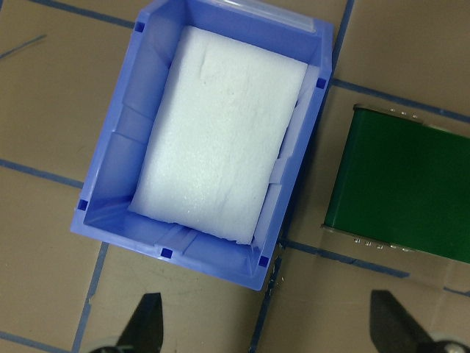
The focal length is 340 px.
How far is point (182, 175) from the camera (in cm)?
44.7
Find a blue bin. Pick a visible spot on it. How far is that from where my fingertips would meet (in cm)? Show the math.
Where the fingertips would meet: pixel (263, 299), depth ≈ 16.0 cm
Blue bin: pixel (299, 37), depth ≈ 42.3 cm
Forward = object depth − fingertip depth = 42.3 − 16.0 = 26.3 cm
Right of the fingertips ≈ 6.4 cm
Down from the fingertips ≈ -23.1 cm
Distance = √(forward² + right² + down²) = √(26.3² + 6.4² + (-23.1)²) = 35.6 cm
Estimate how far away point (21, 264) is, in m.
0.482
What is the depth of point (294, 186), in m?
0.476
